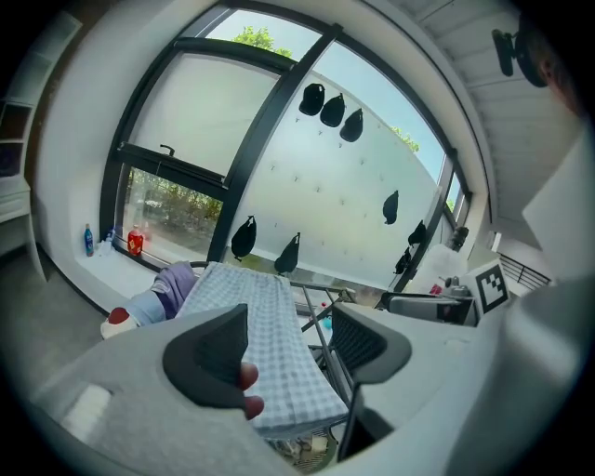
In this image, the depth of the spot at pixel <220, 136> is roughly 59 cm.
The range from the camera to the checked garment at <271, 345> is 26 cm.
The z-distance from the camera to the spot at pixel <300, 323> is 97 cm.
